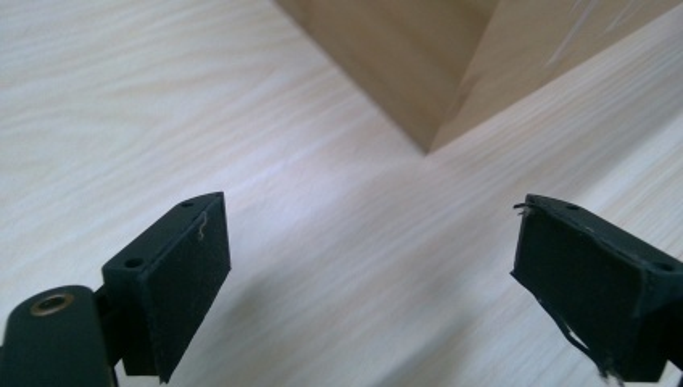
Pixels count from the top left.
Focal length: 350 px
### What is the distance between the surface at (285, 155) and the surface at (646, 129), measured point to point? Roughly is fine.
164 mm.

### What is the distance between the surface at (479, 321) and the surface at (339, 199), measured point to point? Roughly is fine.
63 mm.

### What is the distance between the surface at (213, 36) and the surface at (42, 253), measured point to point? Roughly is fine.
118 mm.

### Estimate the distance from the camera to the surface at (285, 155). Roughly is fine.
139 mm.

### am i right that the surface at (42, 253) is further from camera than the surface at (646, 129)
No.

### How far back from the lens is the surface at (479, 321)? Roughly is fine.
113 mm.

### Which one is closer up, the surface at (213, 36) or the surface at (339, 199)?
The surface at (339, 199).

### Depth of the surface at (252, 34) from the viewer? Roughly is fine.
174 mm.

